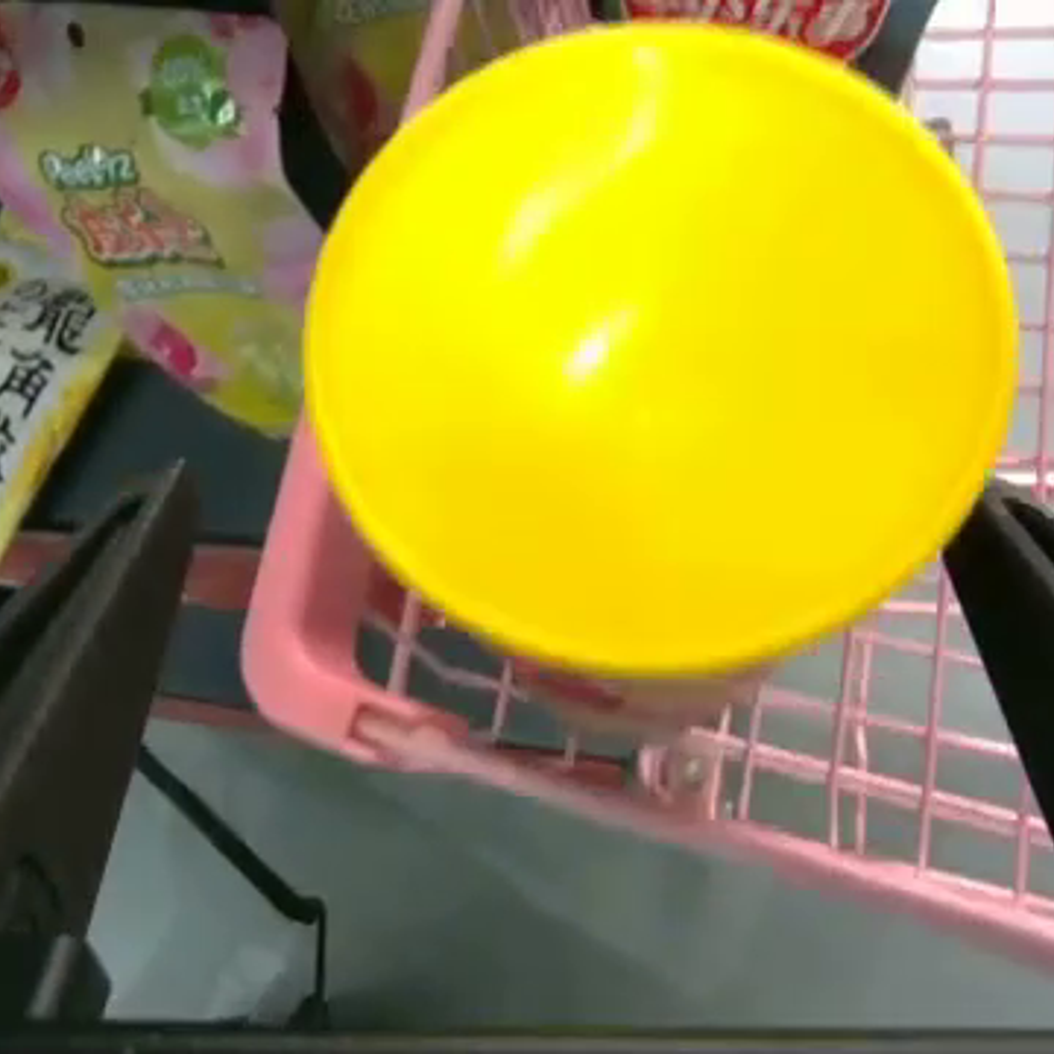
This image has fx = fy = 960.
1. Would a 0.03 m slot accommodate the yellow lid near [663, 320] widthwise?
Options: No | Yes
No
